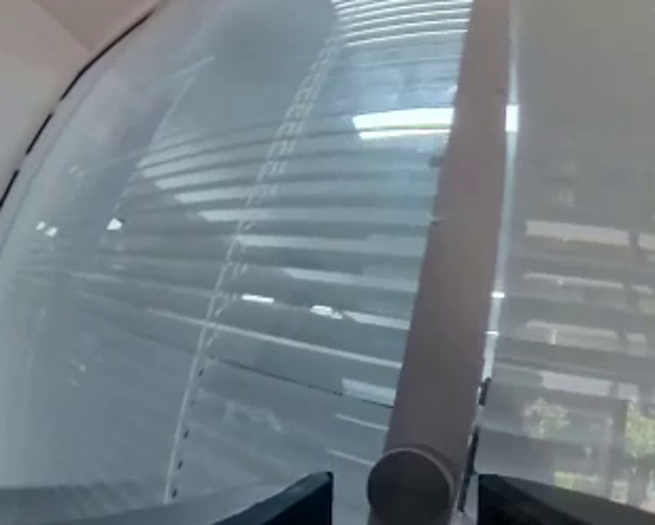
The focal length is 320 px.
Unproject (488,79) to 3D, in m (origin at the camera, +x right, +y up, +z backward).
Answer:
(0.087, 0.111, -0.164)

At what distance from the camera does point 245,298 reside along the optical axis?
213mm

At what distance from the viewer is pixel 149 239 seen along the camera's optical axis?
1.013 feet

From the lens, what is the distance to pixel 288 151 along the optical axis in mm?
257

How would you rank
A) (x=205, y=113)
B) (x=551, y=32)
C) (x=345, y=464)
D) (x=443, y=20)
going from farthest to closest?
(x=205, y=113) → (x=443, y=20) → (x=551, y=32) → (x=345, y=464)

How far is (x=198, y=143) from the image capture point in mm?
339

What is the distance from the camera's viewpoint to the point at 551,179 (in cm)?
14.8

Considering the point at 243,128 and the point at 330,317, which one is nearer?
the point at 330,317

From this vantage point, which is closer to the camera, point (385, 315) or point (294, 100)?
point (385, 315)

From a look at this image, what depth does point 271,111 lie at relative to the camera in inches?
11.71

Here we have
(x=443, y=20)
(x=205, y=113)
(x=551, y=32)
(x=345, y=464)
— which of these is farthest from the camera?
(x=205, y=113)

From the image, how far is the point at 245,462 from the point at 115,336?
0.193 meters

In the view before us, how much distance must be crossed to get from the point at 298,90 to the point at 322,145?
0.093 metres

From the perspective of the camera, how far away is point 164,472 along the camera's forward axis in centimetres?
19.4

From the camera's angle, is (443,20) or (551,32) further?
(443,20)

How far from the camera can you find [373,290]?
171 millimetres

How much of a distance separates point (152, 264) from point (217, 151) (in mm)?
119

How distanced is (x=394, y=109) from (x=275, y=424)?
22.2 centimetres

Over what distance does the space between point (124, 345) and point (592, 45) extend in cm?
45.0

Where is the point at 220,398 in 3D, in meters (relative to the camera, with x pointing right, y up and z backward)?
(-0.070, -0.082, -0.192)

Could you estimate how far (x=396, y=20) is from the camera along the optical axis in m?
0.285

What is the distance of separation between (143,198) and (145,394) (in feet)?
0.704

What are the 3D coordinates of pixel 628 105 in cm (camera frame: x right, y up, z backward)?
(18.0, 11.1, -14.3)
